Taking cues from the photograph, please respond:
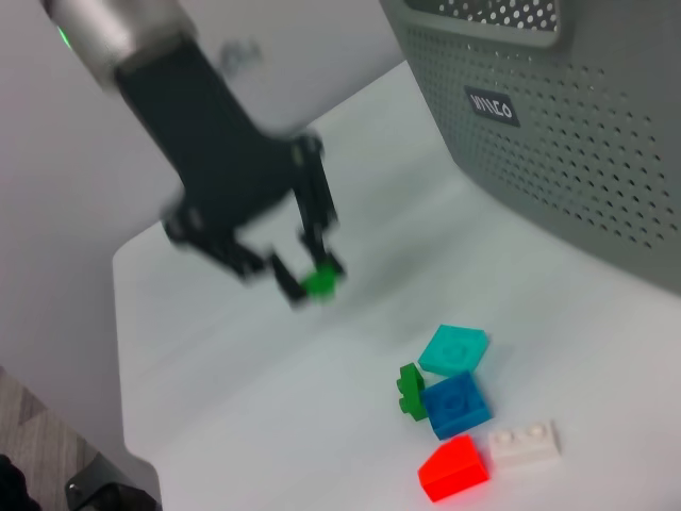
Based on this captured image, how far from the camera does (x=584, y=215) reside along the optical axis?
0.375 meters

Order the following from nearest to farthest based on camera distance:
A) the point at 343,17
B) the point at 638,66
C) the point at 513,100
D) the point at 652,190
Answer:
the point at 638,66 → the point at 652,190 → the point at 513,100 → the point at 343,17

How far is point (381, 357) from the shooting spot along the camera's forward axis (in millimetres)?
432

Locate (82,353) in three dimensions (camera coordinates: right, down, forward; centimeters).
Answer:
(-35.9, 12.9, 88.4)

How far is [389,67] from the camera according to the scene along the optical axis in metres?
0.862

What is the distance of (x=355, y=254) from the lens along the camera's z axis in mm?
543

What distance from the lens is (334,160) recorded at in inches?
27.86

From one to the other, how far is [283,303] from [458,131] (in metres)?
0.199

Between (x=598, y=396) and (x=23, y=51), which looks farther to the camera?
(x=23, y=51)

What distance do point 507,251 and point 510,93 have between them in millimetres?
129

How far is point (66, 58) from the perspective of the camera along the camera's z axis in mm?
718

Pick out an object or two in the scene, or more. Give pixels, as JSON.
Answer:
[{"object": "block", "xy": [316, 282]}]

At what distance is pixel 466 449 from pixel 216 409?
0.216 meters

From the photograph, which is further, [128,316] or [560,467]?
[128,316]

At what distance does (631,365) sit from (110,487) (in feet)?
4.707

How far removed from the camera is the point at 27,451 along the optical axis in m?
2.043

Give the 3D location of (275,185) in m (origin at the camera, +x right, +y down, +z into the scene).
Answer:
(-0.036, -0.037, 0.324)

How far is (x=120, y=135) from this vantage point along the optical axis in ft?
2.542
